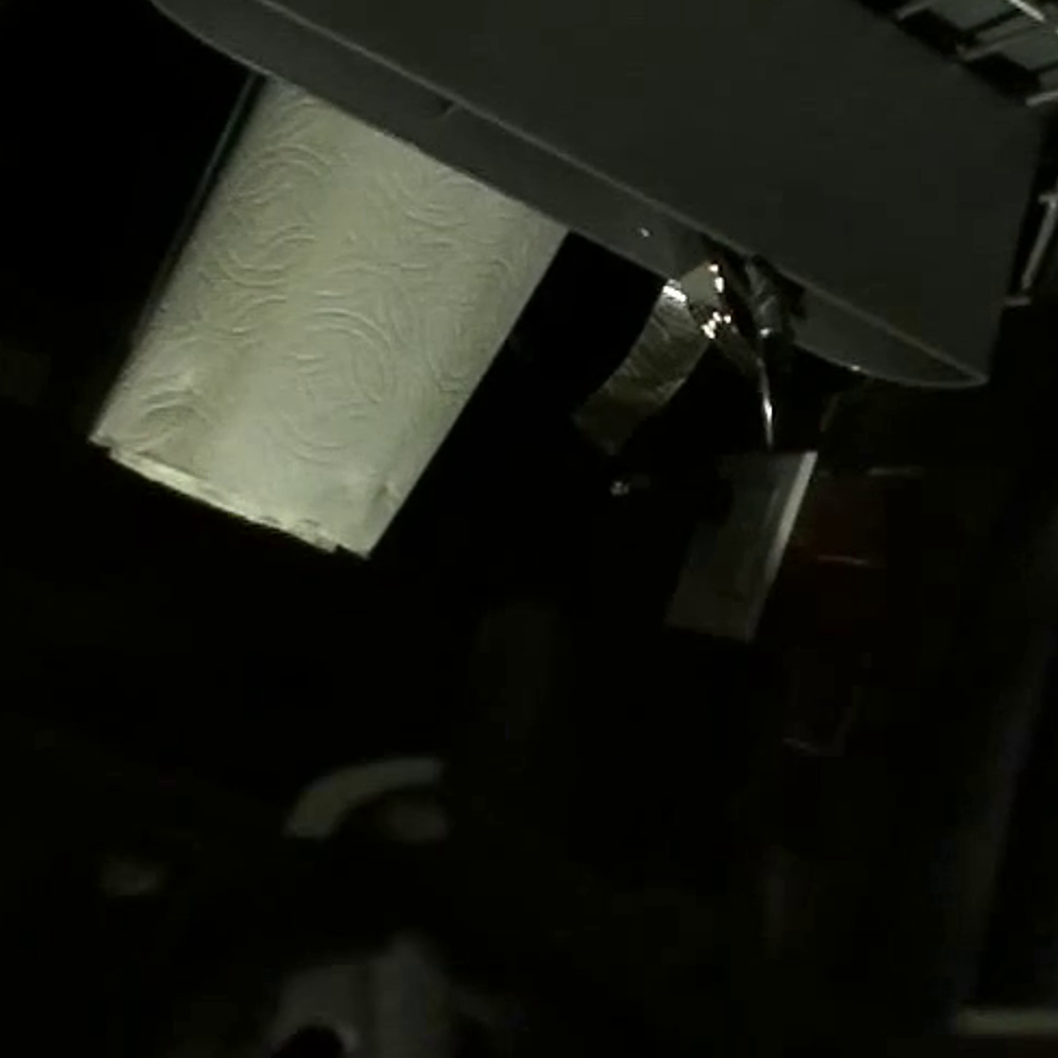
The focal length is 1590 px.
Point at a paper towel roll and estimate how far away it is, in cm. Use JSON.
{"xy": [356, 272], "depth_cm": 63.6}
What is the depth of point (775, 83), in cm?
52.4
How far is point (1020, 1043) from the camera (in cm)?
9.4
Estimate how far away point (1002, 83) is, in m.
0.57
